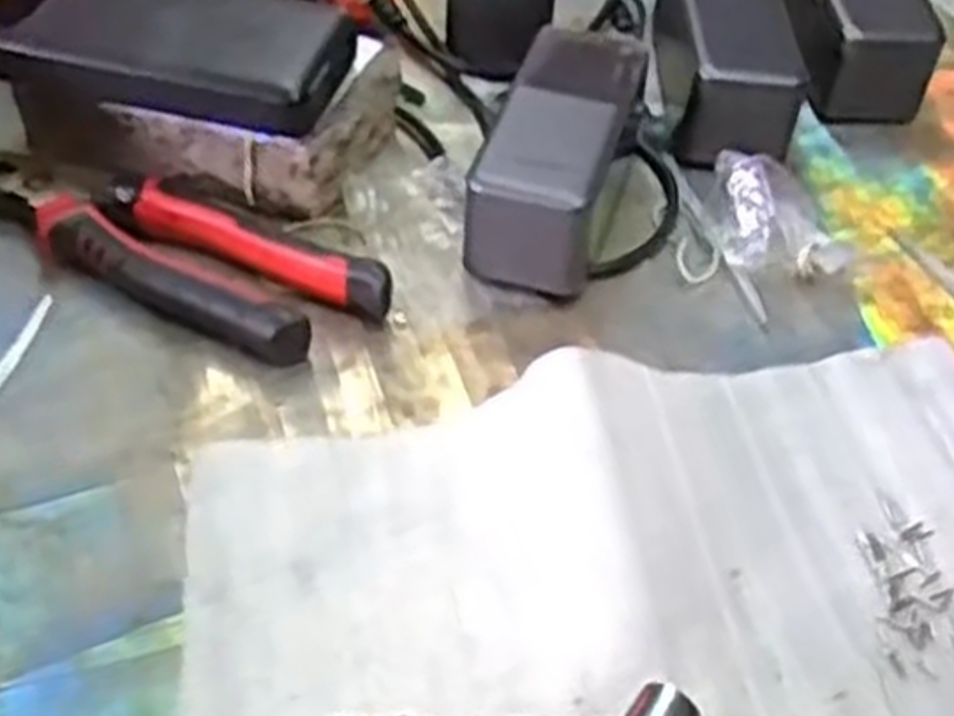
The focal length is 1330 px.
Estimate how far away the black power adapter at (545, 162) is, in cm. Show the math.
Edges: (583, 30), (510, 287)
Actual size ≈ 11.9 cm
Size in pixels = sqrt((583 - 510)^2 + (287 - 30)^2) = 267 px
Depth = focal length * actual size / size in pixels = 1330 * 11.9 / 267 = 59.3 cm
